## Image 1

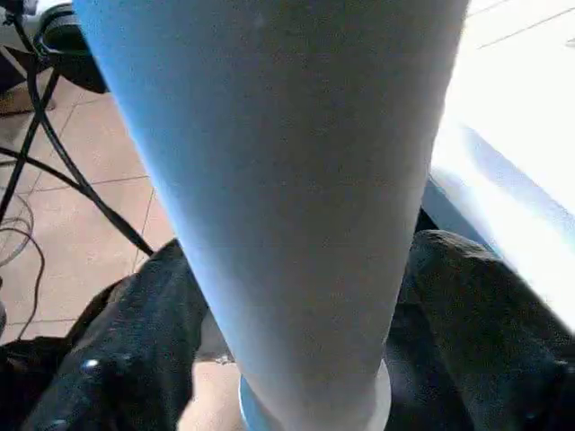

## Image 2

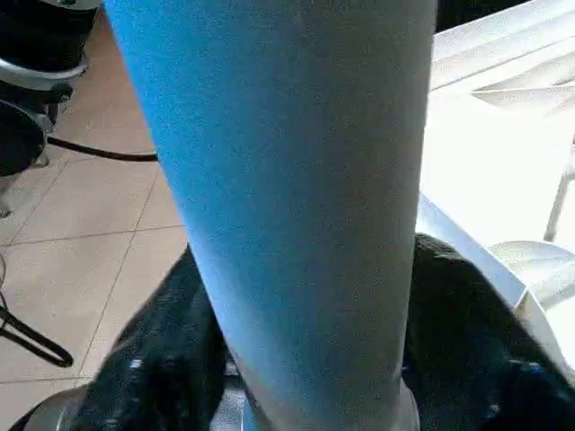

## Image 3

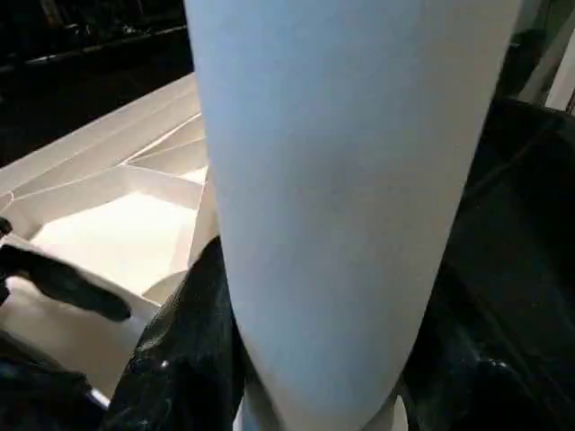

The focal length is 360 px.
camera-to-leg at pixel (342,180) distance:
49 mm
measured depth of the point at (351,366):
67 mm
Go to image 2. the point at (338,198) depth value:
52 mm
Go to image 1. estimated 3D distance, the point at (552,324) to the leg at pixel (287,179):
53 mm
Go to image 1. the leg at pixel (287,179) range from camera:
43 mm
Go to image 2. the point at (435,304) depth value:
74 mm
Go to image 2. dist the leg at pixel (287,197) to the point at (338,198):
7 mm
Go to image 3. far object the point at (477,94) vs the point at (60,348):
the point at (60,348)
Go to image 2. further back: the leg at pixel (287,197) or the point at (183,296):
the point at (183,296)
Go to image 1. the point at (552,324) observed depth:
60 mm
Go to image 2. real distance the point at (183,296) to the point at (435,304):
52 mm
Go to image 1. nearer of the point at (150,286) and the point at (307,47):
the point at (307,47)
